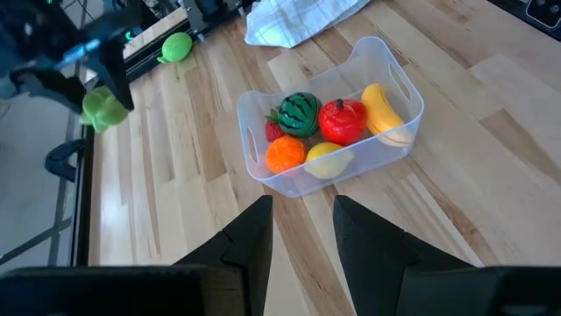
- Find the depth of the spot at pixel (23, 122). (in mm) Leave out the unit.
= 2671
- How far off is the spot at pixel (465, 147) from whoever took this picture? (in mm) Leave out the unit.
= 316
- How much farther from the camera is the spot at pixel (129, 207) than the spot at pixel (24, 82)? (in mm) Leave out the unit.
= 161
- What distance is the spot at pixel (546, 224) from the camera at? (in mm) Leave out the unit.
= 260
